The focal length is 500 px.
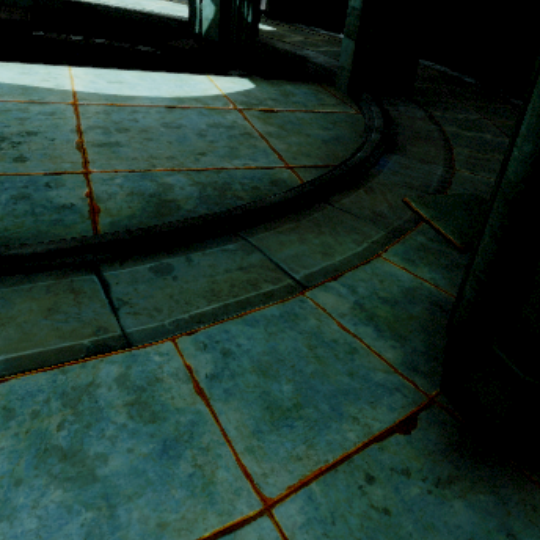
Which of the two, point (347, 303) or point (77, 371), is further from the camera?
point (347, 303)

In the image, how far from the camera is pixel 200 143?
186 inches

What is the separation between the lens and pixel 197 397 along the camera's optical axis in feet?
7.32

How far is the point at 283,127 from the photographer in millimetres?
5378

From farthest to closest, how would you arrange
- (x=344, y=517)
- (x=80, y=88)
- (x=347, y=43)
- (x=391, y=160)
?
(x=347, y=43) > (x=80, y=88) > (x=391, y=160) > (x=344, y=517)

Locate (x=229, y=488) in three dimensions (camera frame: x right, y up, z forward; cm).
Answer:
(-12, -76, 191)

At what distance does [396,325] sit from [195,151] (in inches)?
105

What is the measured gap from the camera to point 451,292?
3001 mm

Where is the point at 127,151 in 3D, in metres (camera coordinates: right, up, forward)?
(-1.15, 1.01, 4.39)

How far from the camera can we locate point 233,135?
197 inches

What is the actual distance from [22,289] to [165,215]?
1083 mm

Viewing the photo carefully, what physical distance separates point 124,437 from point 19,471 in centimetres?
33

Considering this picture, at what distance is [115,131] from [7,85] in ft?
4.96

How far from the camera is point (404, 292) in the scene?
2.96 meters

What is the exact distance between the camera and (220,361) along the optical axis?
240 centimetres

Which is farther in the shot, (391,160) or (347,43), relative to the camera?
(347,43)

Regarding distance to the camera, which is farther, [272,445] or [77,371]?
[77,371]

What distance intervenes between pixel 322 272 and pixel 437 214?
1.28 meters

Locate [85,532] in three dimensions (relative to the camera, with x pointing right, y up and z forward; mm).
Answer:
(-545, -799, 1781)

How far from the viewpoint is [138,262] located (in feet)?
9.77

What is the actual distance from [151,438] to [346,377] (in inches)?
33.6

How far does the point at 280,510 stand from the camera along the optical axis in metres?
1.85

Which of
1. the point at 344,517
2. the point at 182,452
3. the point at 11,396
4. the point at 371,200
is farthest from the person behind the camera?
the point at 371,200
